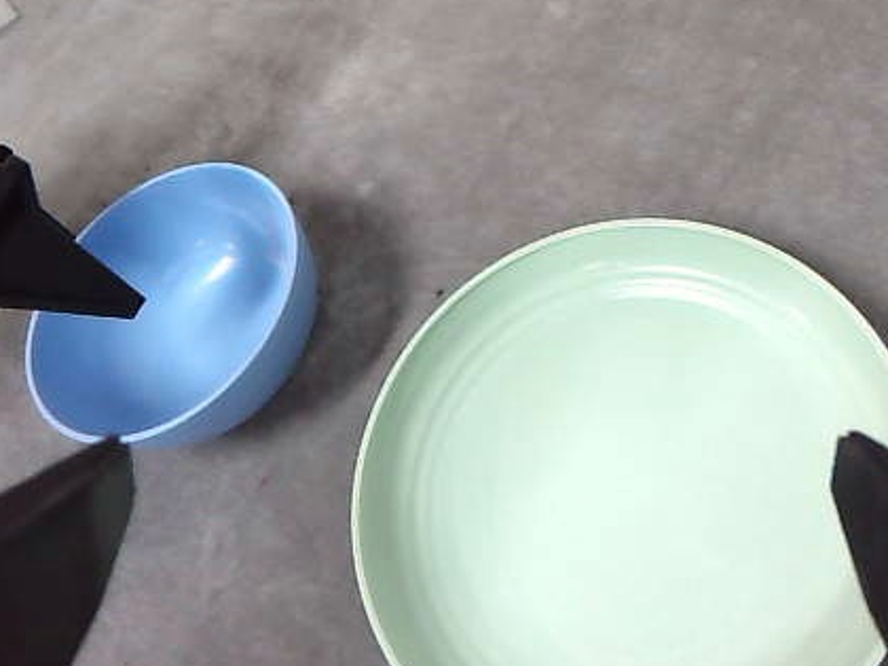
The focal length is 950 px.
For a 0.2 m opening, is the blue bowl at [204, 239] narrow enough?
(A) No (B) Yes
(B)
